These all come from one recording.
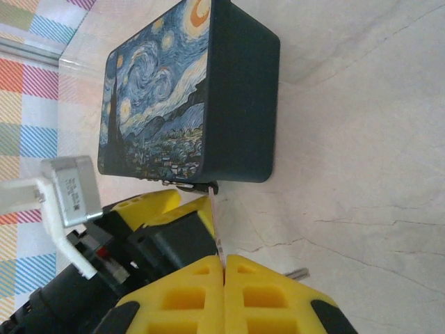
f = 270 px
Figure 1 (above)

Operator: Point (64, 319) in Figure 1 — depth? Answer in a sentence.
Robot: Along the camera's viewing axis, point (64, 319) in Figure 1 is 16.6 cm out.
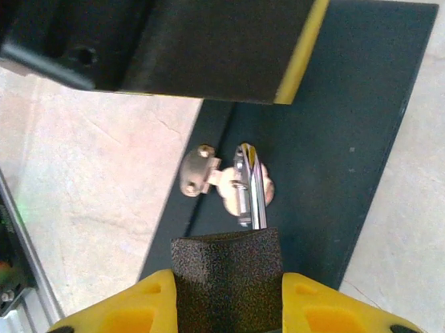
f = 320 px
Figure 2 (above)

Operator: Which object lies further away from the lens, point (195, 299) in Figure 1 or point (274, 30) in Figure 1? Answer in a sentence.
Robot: Ranking point (195, 299) in Figure 1 and point (274, 30) in Figure 1 by depth, the farther comes out as point (274, 30) in Figure 1.
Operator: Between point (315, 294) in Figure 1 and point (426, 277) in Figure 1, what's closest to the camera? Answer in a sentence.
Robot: Of point (315, 294) in Figure 1 and point (426, 277) in Figure 1, the shallower in depth is point (315, 294) in Figure 1.
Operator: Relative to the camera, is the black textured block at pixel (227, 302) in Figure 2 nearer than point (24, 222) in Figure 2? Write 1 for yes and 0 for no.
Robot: 1
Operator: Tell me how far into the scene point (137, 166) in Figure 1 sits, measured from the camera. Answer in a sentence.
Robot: The photo places point (137, 166) in Figure 1 at a depth of 22.1 cm.
